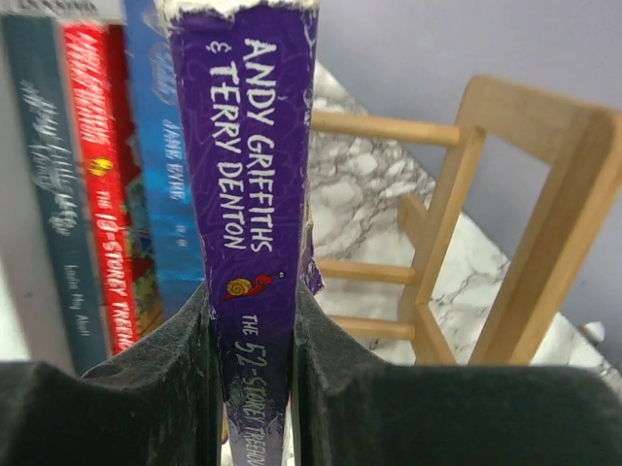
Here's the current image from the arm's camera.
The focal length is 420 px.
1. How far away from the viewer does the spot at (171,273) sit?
Approximately 170 millimetres.
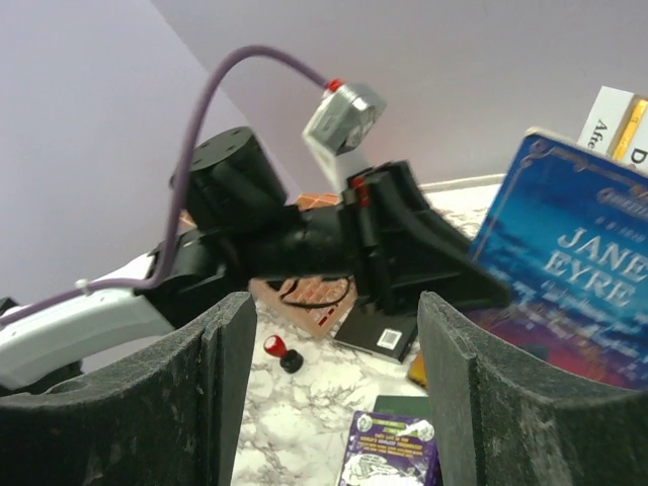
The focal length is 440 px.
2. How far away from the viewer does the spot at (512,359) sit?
Approximately 85 millimetres.
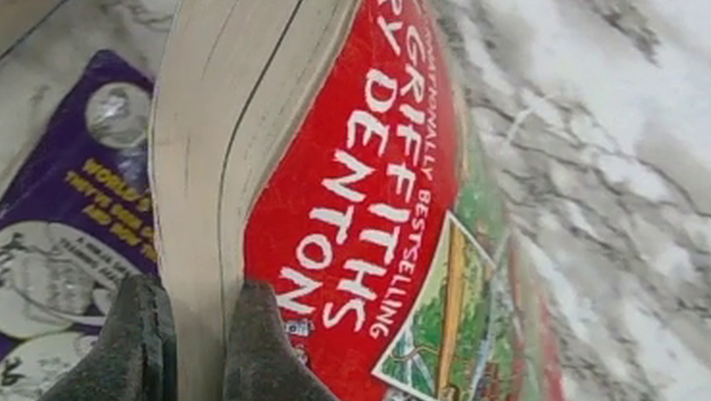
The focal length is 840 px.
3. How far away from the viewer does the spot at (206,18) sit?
Approximately 146 millimetres.
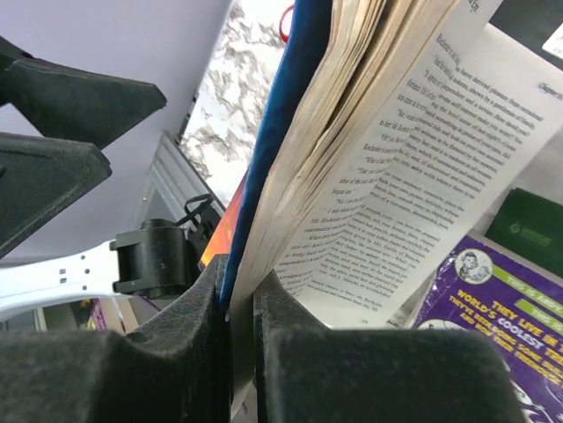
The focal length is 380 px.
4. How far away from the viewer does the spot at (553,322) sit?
Approximately 228 millimetres.
